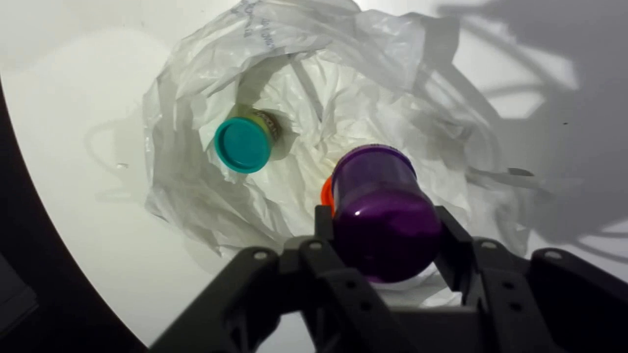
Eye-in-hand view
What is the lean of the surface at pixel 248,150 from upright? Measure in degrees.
86
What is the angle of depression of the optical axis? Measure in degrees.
60
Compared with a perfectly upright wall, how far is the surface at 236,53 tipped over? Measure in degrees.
74
